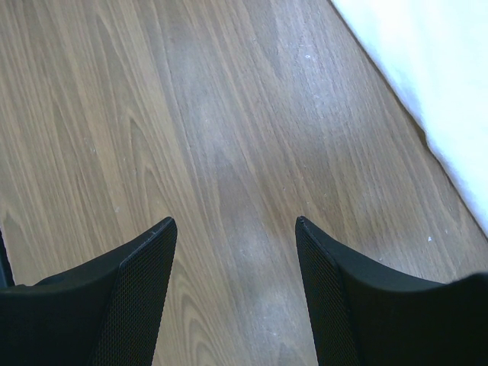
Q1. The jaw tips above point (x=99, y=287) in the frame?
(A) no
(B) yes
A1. (B) yes

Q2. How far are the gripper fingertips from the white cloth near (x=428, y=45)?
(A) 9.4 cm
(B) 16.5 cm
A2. (B) 16.5 cm

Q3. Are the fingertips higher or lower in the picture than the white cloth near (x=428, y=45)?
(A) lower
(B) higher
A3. (A) lower

